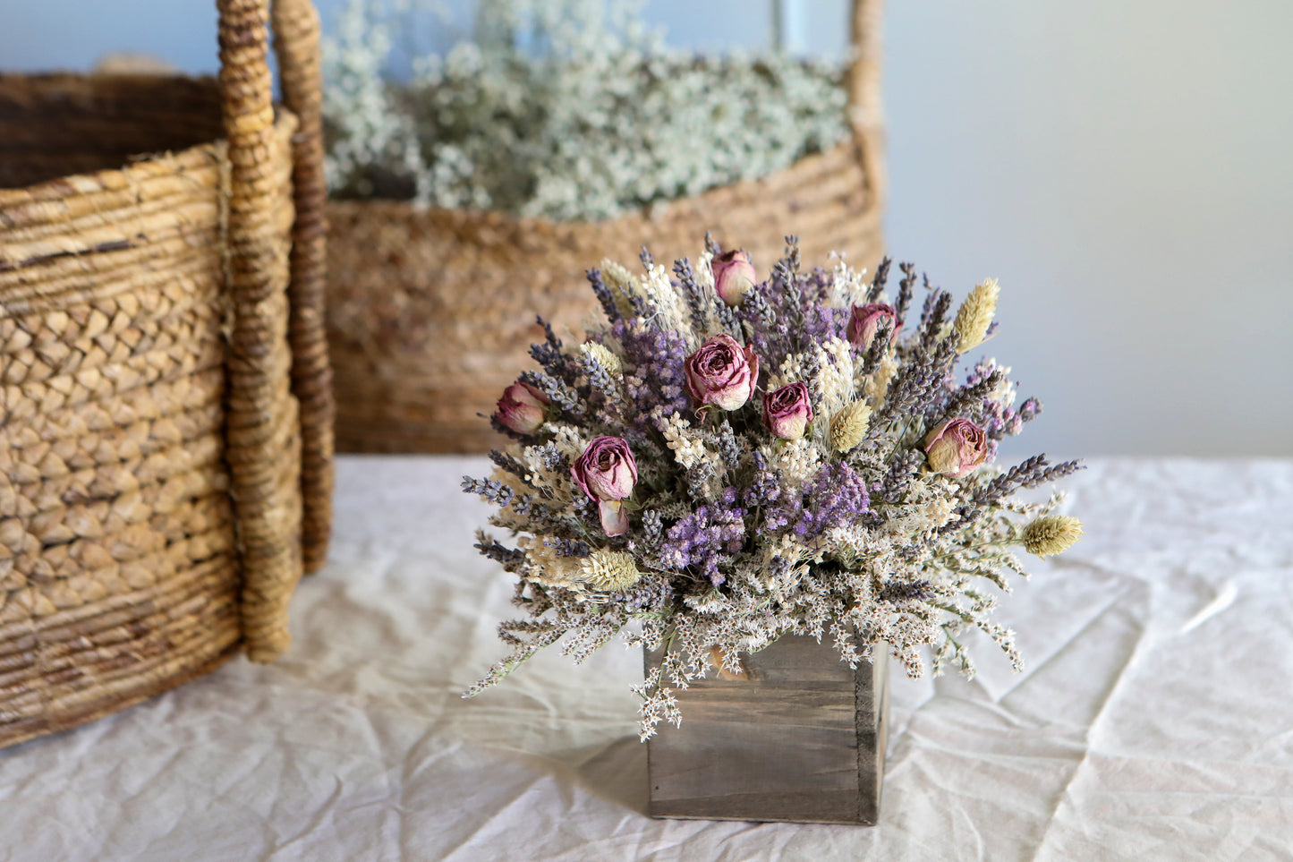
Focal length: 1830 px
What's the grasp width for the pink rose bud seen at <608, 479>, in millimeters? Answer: 30 millimeters
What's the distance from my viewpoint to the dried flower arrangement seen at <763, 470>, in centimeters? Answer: 94.1 centimeters
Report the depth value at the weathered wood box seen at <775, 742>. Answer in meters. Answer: 1.008 meters
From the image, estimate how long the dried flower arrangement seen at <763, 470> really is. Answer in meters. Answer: 0.319 meters
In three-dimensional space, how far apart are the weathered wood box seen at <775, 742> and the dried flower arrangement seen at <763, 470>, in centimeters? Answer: 16.5 centimeters
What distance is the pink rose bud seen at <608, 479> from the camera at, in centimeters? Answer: 91.9 centimeters
